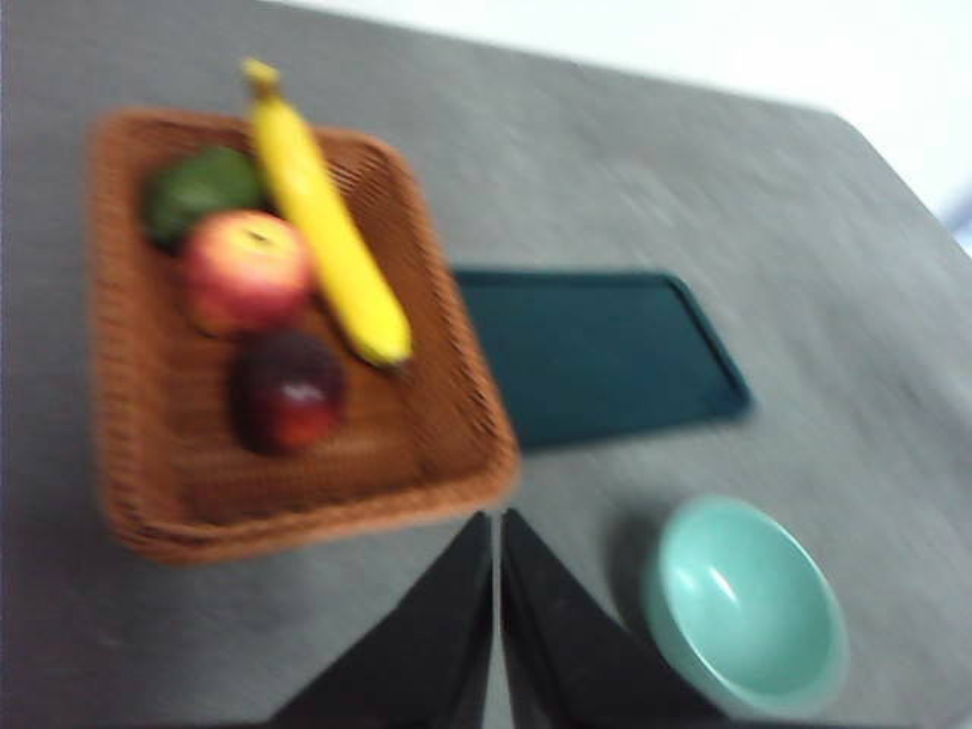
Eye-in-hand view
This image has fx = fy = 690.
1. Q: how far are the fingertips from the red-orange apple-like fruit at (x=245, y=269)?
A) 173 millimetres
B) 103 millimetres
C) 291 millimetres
C)
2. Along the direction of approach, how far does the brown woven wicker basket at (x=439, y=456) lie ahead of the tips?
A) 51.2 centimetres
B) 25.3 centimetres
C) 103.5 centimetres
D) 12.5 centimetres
B)
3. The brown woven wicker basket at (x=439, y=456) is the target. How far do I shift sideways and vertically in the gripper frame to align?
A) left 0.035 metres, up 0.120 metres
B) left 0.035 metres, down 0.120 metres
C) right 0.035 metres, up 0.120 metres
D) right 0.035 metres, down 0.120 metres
B)
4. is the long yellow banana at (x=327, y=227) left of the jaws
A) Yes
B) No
A)
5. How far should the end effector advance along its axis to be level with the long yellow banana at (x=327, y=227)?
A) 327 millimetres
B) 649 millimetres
A)
